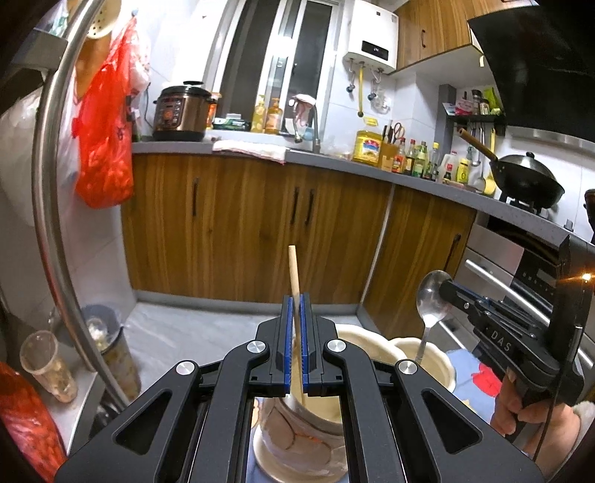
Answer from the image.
- distance point (182, 216) to the cream holder at (297, 427): 0.912m
- the cream holder at (297, 427) camera distance: 0.086m
- point (115, 165) distance from lens: 0.506m
- depth to the spoon at (431, 297): 0.191m
